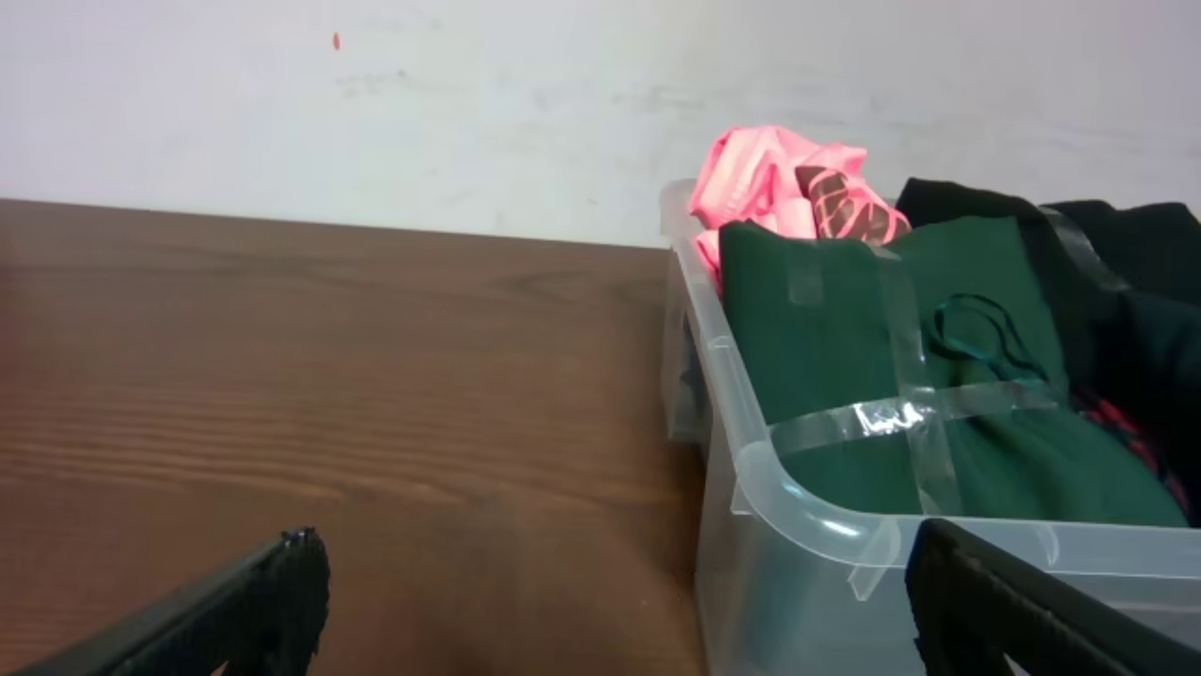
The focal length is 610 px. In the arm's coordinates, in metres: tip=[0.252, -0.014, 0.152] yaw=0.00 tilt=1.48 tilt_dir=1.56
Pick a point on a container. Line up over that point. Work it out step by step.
Container: at (802, 601)
Where the gripper would land: below the picture
Error right in the picture ≈ 0.069 m
Error up in the picture ≈ 0.051 m
Picture right, in the arm's axes = (cos(yaw), sin(yaw)) = (cos(0.00), sin(0.00)) = (1.000, 0.000)
Picture up, in the arm's axes = (-sin(yaw), cos(yaw)) = (0.000, 1.000)
Move = error right · picture right + error up · picture up = 0.069 · (1.000, 0.000) + 0.051 · (0.000, 1.000) = (0.069, 0.051) m
New position = tip + move = (0.252, -0.014) + (0.069, 0.051) = (0.321, 0.037) m
Length of the move = √(0.069² + 0.051²) = 0.086 m
Already lined up (within 0.02 m)? 0.086 ≥ 0.02, so no
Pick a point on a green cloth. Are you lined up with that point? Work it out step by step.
Green cloth: at (1044, 468)
Where the gripper would land: below the picture
Error right in the picture ≈ 0.148 m
Error up in the picture ≈ 0.080 m
Picture right, in the arm's axes = (cos(yaw), sin(yaw)) = (cos(0.00), sin(0.00)) = (1.000, 0.000)
Picture up, in the arm's axes = (-sin(yaw), cos(yaw)) = (0.000, 1.000)
Move = error right · picture right + error up · picture up = 0.148 · (1.000, 0.000) + 0.080 · (0.000, 1.000) = (0.148, 0.080) m
New position = tip + move = (0.252, -0.014) + (0.148, 0.080) = (0.400, 0.066) m
Length of the move = √(0.148² + 0.080²) = 0.168 m
Lined up (within 0.02 m)? 0.168 ≥ 0.02, so no
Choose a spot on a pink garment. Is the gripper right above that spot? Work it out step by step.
Pink garment: at (781, 181)
Where the gripper would land: below the picture
Error right in the picture ≈ 0.096 m
Error up in the picture ≈ 0.256 m
Picture right, in the arm's axes = (cos(yaw), sin(yaw)) = (cos(0.00), sin(0.00)) = (1.000, 0.000)
Picture up, in the arm's axes = (-sin(yaw), cos(yaw)) = (0.000, 1.000)
Move = error right · picture right + error up · picture up = 0.096 · (1.000, 0.000) + 0.256 · (0.000, 1.000) = (0.096, 0.256) m
New position = tip + move = (0.252, -0.014) + (0.096, 0.256) = (0.348, 0.242) m
Length of the move = √(0.096² + 0.256²) = 0.273 m
Lined up (within 0.02 m)? 0.273 ≥ 0.02, so no
